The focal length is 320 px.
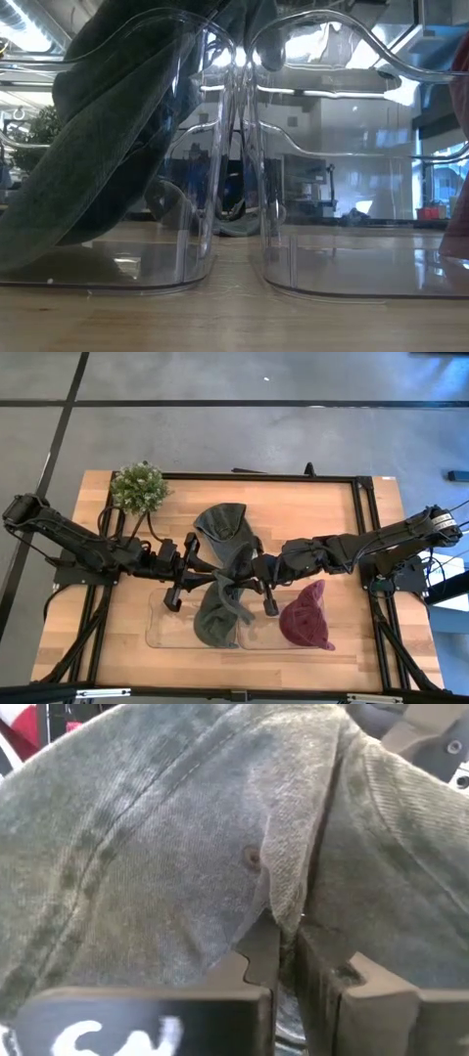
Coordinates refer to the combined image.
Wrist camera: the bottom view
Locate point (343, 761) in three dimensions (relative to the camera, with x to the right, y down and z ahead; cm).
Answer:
(3.3, -3.6, 9.4)

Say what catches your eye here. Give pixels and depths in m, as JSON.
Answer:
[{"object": "hat", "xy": [184, 841], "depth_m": 0.115}]

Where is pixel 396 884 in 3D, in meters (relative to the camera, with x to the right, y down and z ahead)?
(0.055, 0.001, 0.104)

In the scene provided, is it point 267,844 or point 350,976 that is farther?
point 267,844

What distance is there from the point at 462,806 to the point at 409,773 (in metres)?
0.018

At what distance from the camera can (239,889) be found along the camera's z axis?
11.7 centimetres

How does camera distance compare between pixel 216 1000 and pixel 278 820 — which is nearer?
pixel 216 1000

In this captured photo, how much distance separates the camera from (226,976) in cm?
6.3

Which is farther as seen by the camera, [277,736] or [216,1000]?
[277,736]

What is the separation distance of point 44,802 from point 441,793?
0.431 feet

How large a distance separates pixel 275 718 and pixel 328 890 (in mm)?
59

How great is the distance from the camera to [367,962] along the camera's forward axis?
2.72 inches

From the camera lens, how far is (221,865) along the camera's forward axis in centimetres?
11.6

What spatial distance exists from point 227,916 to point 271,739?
0.064 meters

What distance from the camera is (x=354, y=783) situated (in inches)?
3.73

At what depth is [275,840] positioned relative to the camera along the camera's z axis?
9.8 centimetres

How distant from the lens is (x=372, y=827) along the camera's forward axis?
0.097 m

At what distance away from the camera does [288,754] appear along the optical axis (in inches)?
3.74
